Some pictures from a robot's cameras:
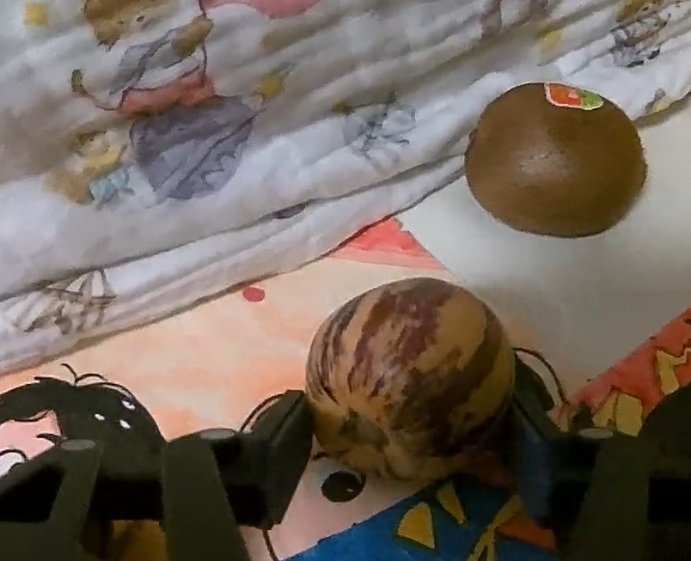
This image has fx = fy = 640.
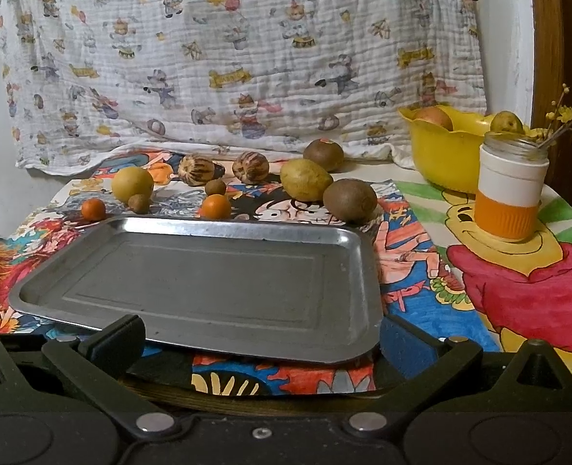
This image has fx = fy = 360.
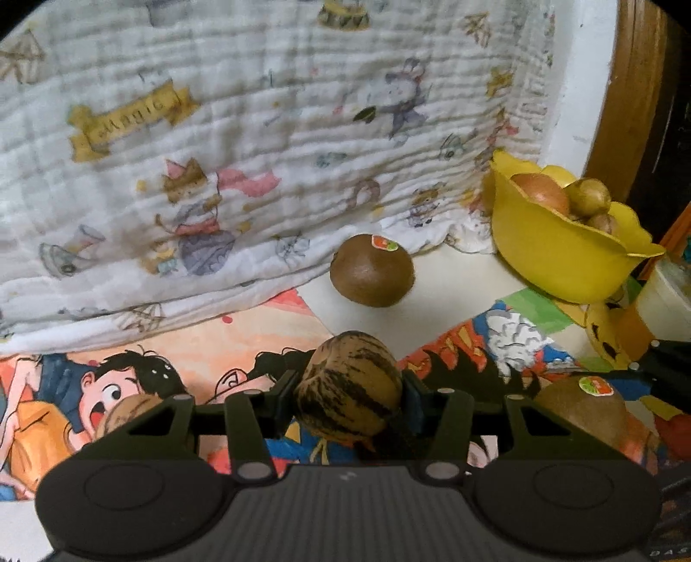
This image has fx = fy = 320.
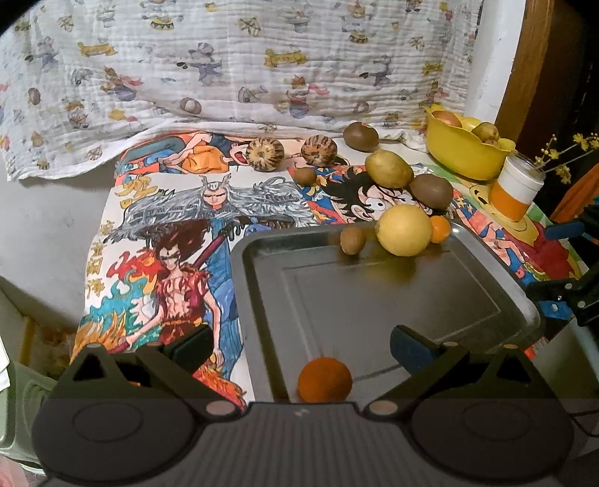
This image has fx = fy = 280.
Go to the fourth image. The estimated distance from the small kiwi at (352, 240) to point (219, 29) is 14.1 inches.
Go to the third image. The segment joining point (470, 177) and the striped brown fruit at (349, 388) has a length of 11.2 inches.
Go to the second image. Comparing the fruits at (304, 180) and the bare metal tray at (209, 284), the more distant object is the fruits.
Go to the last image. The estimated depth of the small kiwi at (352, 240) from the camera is 10.7 inches.
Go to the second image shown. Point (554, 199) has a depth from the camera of 16.4 inches.
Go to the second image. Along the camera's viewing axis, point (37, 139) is 26.0 inches out.
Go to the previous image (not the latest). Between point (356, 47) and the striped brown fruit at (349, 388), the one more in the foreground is the striped brown fruit at (349, 388).
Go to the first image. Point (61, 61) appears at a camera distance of 5.8 inches.
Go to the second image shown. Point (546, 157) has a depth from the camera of 12.1 inches.
